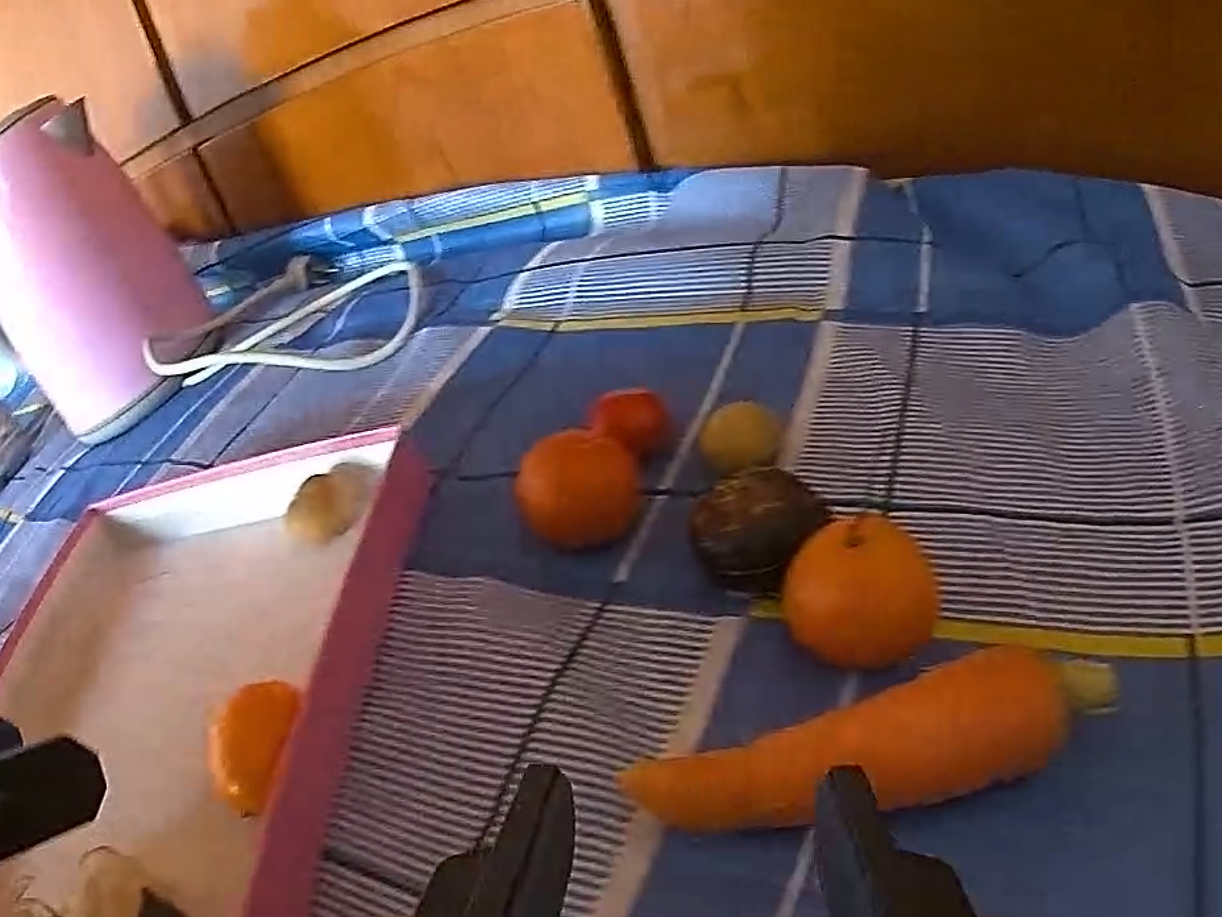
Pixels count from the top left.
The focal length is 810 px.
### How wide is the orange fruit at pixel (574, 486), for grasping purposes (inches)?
Best guess: 1.6 in.

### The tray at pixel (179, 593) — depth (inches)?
I'd estimate 11.5 in.

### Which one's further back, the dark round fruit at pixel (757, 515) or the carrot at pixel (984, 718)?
The dark round fruit is further.

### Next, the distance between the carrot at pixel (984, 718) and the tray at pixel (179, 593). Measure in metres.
Looks like 0.308 m.

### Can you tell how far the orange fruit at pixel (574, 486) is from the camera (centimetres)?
I'd estimate 25.0 cm.

